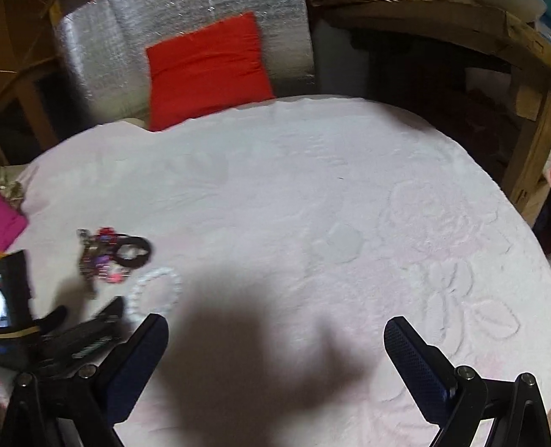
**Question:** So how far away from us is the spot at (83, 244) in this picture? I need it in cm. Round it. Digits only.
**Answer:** 30

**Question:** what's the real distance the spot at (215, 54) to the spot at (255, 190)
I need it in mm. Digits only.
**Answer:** 656

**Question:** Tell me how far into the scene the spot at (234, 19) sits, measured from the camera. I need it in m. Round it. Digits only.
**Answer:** 0.69

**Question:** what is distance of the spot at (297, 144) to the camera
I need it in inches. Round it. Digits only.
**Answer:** 16

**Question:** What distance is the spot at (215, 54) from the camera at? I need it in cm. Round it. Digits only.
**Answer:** 70

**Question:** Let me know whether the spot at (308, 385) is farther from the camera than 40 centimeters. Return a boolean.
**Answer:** false

